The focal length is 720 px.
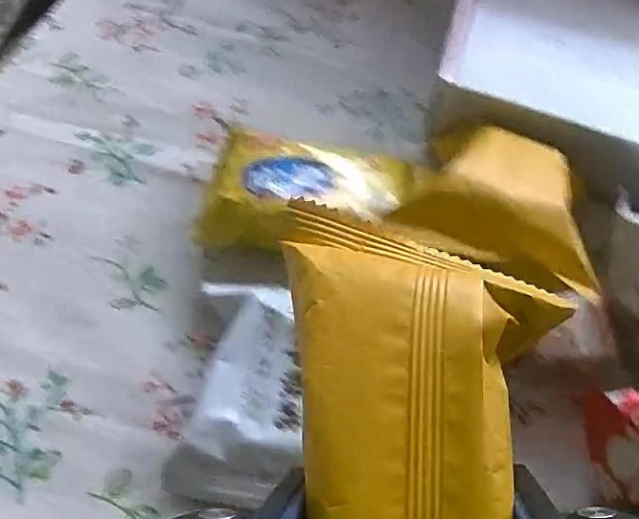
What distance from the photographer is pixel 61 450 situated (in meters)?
0.212

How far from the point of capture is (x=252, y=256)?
27.1 centimetres

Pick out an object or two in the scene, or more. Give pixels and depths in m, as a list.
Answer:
- yellow snack bar [405,416]: 0.118 m

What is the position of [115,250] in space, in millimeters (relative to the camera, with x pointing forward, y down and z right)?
(266, -4, -78)

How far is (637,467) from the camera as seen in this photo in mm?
198

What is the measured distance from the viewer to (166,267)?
0.264 metres

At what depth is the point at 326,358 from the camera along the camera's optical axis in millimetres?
126

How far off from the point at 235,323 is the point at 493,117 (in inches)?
5.44

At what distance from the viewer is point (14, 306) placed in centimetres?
24.4

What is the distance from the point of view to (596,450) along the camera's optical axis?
8.30 inches

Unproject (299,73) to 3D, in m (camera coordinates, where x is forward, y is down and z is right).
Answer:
(0.347, -0.092, -0.011)

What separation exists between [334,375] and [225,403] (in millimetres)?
99

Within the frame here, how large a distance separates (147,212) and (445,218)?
4.78 inches

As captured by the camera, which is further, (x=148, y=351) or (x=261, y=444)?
(x=148, y=351)

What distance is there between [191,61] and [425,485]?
282 millimetres

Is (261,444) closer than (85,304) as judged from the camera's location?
Yes

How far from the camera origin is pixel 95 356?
236mm

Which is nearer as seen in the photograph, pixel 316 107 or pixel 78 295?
pixel 78 295
